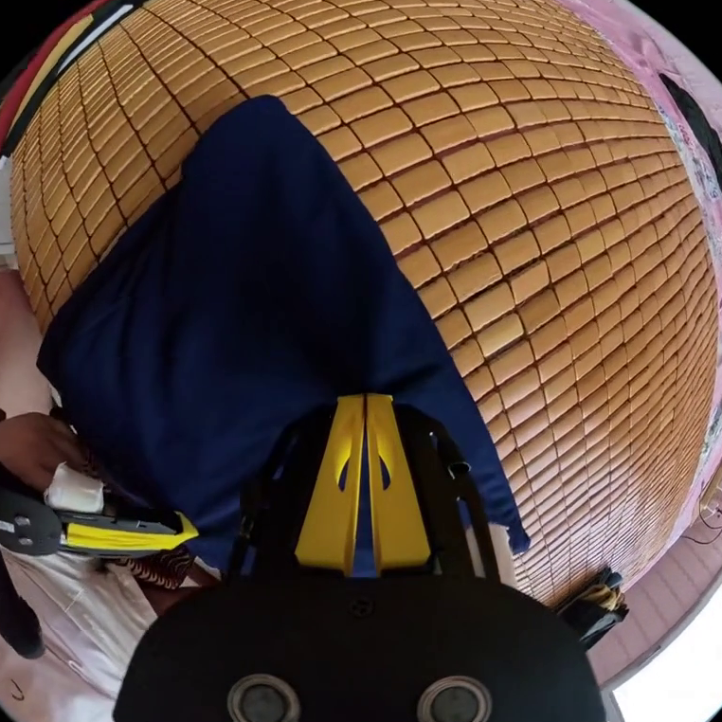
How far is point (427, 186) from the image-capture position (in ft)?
0.47

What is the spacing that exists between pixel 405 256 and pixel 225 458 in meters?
0.19

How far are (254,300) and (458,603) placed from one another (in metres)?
0.17

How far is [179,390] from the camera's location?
0.16 m

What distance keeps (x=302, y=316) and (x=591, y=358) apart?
9.08 inches

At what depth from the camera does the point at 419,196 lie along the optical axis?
14.6cm

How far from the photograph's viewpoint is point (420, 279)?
15.8cm

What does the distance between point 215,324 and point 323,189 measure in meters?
0.10

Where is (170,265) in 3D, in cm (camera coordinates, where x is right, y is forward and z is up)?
(-12.4, 14.4, 6.6)

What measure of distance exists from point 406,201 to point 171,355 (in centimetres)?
18.3

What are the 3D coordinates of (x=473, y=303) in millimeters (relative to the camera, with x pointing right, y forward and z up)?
(72, 163, 38)

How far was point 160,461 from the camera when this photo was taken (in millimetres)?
178

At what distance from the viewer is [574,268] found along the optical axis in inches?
6.27

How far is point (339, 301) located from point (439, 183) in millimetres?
99

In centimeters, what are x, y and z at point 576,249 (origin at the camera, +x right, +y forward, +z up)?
(16.3, 15.6, 9.1)

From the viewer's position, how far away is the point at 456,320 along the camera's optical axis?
16.5cm

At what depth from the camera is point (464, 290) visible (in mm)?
161

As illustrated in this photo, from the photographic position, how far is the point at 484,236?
15.3 cm
